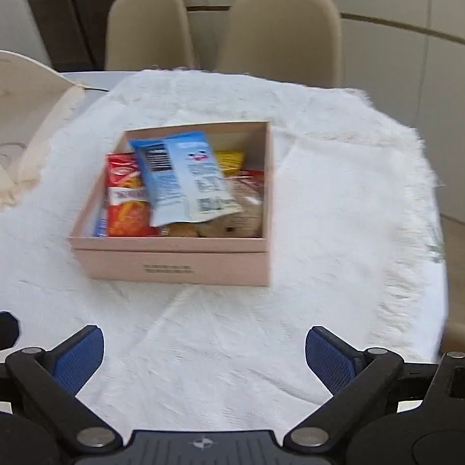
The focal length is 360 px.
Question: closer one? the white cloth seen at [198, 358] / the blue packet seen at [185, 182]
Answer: The white cloth

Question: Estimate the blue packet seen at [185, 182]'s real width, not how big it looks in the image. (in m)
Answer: 0.084m

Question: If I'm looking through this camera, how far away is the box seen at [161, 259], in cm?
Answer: 35.1cm

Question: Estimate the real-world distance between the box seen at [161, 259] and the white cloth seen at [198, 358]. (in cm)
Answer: 10.1cm

